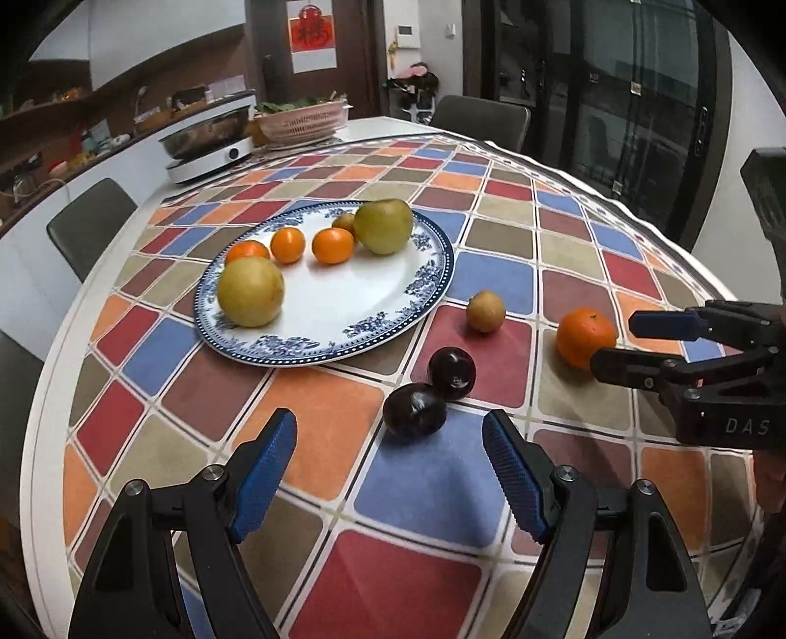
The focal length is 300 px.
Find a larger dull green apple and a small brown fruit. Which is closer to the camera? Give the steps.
Larger dull green apple: at (383, 225), depth: about 22.2 cm
Small brown fruit: at (344, 221), depth: about 25.3 cm
Comparison: 22.2 < 25.3
Closer to the camera: larger dull green apple
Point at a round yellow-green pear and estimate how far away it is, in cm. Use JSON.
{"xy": [250, 291], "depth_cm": 17.2}
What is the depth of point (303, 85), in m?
1.59
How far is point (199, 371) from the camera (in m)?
0.18
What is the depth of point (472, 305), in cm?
17.9
